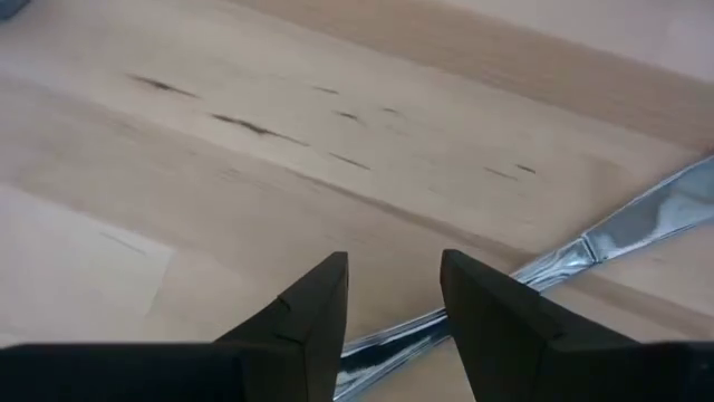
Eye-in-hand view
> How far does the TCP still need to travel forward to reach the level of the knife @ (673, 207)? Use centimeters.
approximately 2.9 centimeters
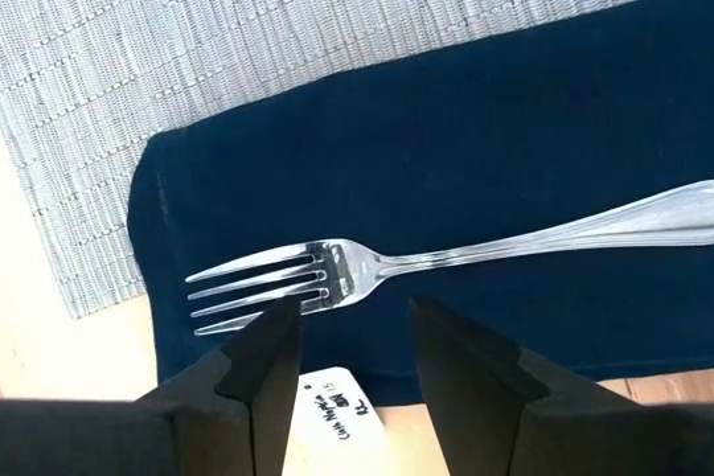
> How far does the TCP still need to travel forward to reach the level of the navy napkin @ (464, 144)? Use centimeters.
approximately 6.0 centimeters
